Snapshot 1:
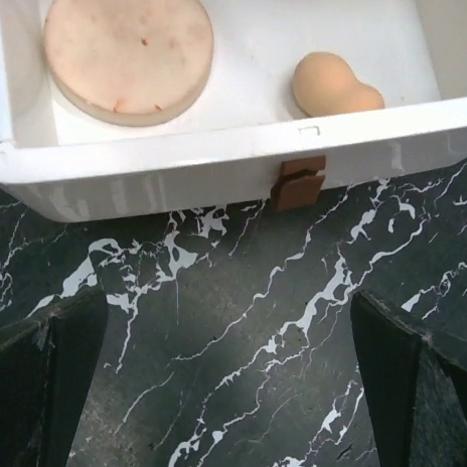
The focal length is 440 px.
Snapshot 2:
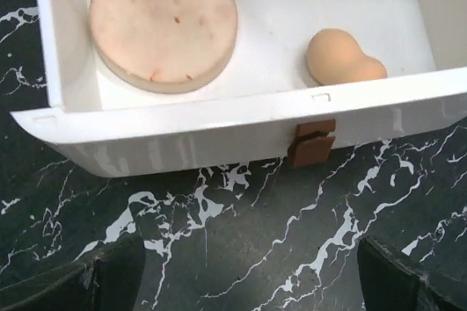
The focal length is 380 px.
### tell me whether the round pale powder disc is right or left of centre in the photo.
left

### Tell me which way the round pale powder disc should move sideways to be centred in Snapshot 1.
right

